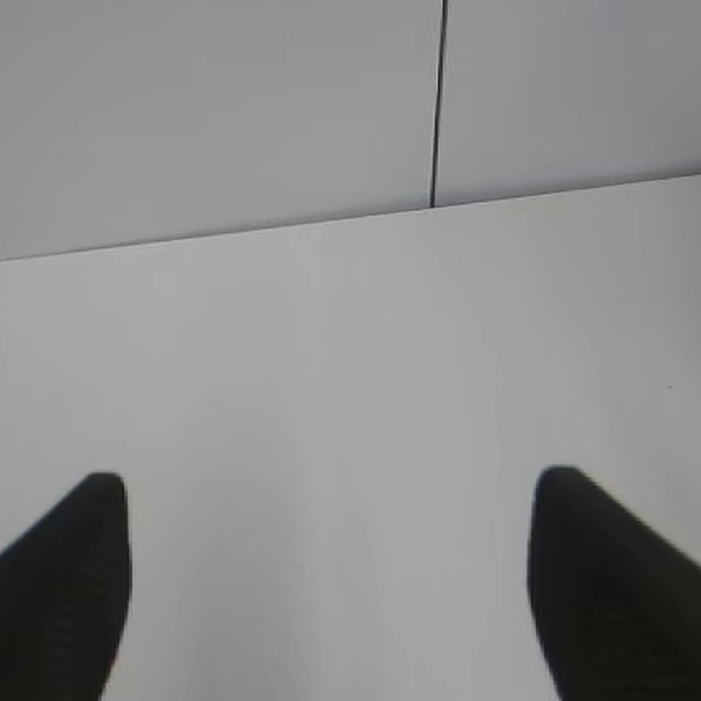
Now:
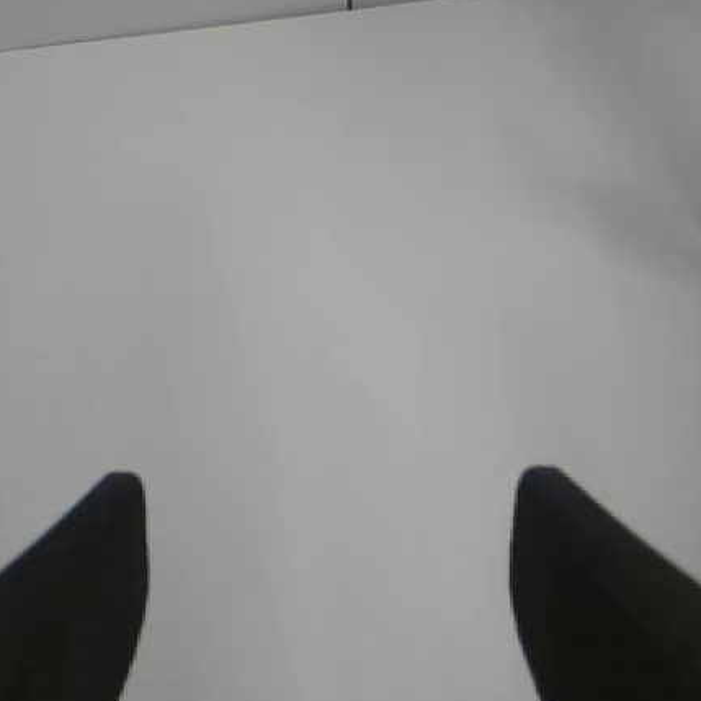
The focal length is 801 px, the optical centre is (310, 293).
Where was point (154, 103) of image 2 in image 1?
[216, 339]
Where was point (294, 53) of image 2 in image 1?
[370, 270]
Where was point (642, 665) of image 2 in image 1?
on the gripper
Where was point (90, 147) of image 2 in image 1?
[147, 403]
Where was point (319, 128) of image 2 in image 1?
[402, 388]
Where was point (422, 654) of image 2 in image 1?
out of view
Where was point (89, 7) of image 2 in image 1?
[142, 210]
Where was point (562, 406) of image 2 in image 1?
out of view
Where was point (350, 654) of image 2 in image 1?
out of view
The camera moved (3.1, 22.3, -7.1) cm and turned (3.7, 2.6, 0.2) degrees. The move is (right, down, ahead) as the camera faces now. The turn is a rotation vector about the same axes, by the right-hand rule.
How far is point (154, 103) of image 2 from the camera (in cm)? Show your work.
Same point in image 1: (216, 339)
Lens distortion: small
Corrected for the turn = (216, 339) rotated by (-3.7, -2.6, -0.2) degrees = (179, 392)
Shift in y = 392 − 103 = 289 px
Pixels from centre = 392 − 293 = 99 px
Depth = (focal length × move down − pixels from centre × move ahead) / shift = (801 × 22.3 − 99 × (-7.1)) / 289 = (17862.3 − (-702.9)) / 289 = 18565.2 / 289 = 64.2 cm
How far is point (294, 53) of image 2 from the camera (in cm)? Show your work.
Same point in image 1: (370, 270)
Lens distortion: small
Corrected for the turn = (370, 270) rotated by (-3.7, -2.6, -0.2) degrees = (334, 322)
Shift in y = 322 − 53 = 269 px
Pixels from centre = 322 − 293 = 29 px
Depth = (focal length × move down − pixels from centre × move ahead) / shift = (801 × 22.3 − 29 × (-7.1)) / 269 = (17862.3 − (-205.9)) / 269 = 18068.2 / 269 = 67.2 cm
